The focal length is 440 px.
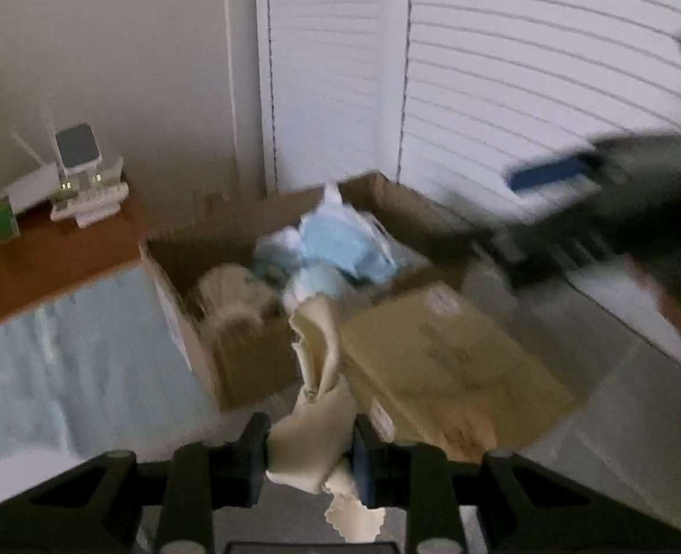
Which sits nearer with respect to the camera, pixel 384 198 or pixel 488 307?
pixel 488 307

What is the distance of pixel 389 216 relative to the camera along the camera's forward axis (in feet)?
1.345

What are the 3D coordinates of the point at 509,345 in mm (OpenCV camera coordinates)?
(102, 39, 247)

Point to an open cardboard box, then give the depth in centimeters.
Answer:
(229, 361), 24.1 centimeters

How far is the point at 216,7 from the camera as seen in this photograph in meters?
0.774

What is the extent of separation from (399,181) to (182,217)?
1.967ft

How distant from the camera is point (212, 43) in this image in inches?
31.98

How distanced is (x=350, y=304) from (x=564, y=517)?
0.700 feet

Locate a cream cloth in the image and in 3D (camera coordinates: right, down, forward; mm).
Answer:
(316, 396), at (-7, 38, 135)

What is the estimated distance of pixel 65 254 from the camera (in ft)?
1.739

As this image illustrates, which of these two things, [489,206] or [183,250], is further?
[489,206]

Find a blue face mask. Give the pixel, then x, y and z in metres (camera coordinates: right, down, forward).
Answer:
(346, 246), at (0.004, -0.021, 0.300)

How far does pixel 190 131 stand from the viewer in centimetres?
89.0

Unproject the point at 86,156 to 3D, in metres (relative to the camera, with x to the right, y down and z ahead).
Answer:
(-0.392, -0.199, 0.583)

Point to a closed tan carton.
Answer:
(445,361)

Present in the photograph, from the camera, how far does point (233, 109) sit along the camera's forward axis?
0.914 meters

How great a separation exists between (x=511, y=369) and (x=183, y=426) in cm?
20.7

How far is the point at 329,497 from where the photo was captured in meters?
0.226

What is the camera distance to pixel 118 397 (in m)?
0.274

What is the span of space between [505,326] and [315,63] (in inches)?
23.32

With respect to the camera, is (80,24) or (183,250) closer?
(183,250)
